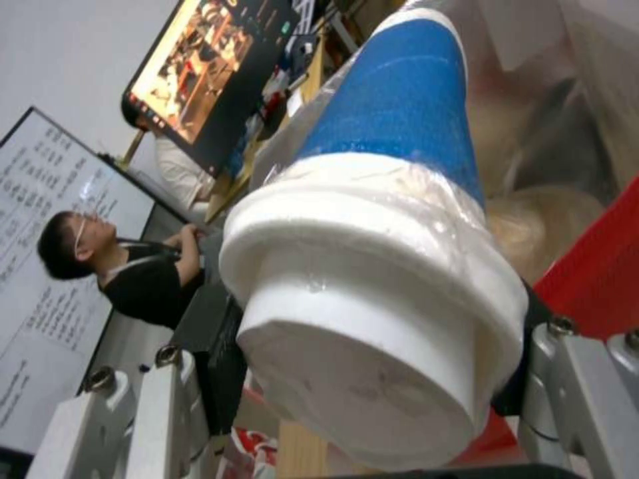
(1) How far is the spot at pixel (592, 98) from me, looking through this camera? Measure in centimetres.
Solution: Approx. 27 centimetres
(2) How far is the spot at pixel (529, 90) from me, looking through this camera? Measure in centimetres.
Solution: Approx. 29 centimetres
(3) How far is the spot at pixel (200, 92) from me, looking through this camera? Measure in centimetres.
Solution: Approx. 120 centimetres
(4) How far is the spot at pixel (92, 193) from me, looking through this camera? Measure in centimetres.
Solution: Approx. 215 centimetres
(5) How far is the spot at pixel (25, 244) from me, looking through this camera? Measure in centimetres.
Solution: Approx. 180 centimetres
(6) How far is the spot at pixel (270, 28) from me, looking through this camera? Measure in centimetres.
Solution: Approx. 127 centimetres
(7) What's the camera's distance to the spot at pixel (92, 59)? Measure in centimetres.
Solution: Approx. 242 centimetres
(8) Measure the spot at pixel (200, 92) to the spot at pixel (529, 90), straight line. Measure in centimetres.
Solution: Approx. 115 centimetres
